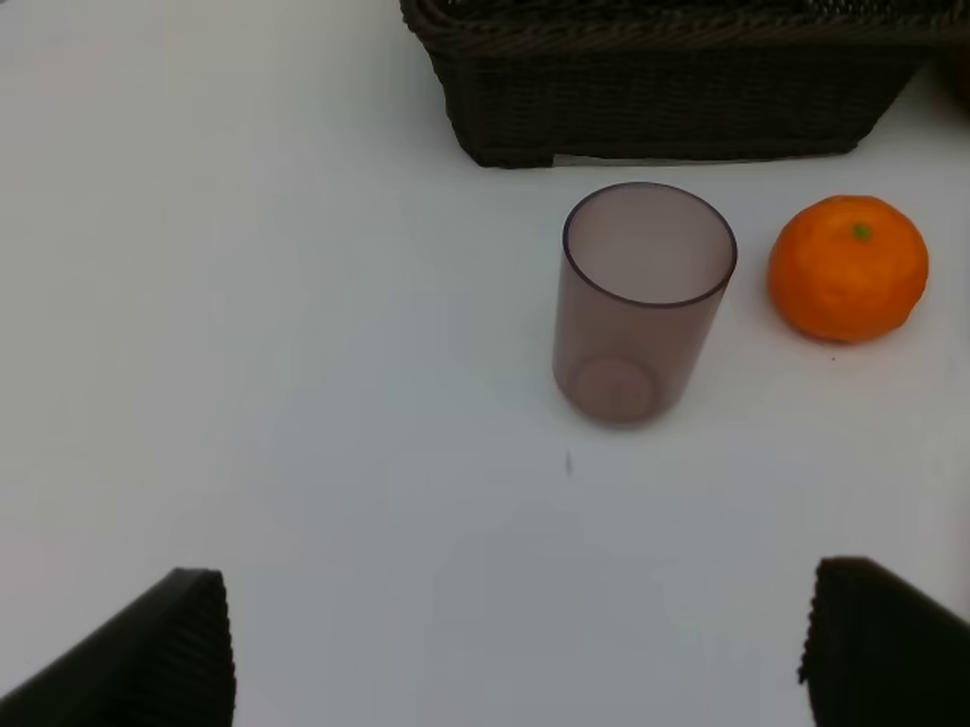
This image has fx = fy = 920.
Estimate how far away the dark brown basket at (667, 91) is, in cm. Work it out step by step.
Physical size: about 24.0 cm
Edges: (441, 84), (905, 84)
Size in the image = 905 - 441 = 464 px
Distance from the camera = focal length * physical size / size in the image = 920 * 24.0 / 464 = 47.6 cm
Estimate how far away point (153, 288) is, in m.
0.479
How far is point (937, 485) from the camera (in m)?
0.413
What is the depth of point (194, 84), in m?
0.570
